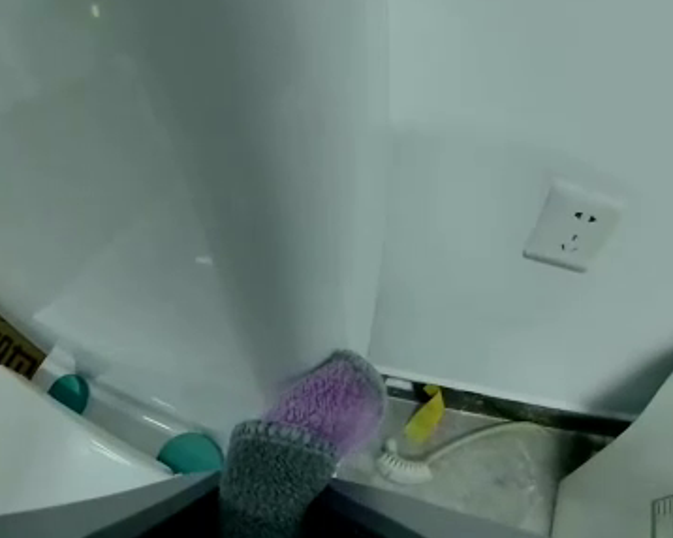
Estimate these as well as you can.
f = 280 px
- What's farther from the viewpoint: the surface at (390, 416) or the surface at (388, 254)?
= surface at (390, 416)
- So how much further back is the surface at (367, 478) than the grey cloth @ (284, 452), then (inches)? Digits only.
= 16.2
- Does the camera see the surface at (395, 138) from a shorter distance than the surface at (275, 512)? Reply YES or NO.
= NO
